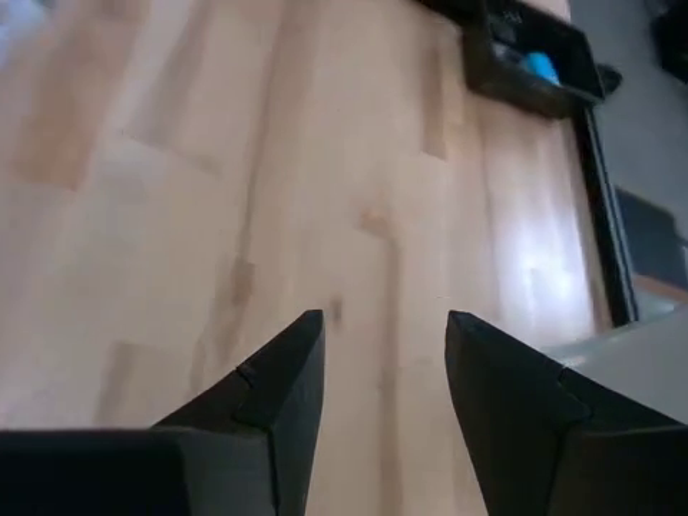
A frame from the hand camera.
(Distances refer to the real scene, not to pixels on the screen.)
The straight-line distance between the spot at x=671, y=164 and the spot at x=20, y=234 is 291.2 centimetres.
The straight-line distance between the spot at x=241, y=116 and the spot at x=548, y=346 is 30.6 centimetres.
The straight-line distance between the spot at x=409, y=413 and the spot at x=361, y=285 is 9.1 centimetres.
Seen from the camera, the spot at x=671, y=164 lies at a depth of 240.7 centimetres.
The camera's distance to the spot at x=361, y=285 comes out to 33.1 centimetres.
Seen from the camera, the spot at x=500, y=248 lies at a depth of 40.6 centimetres.
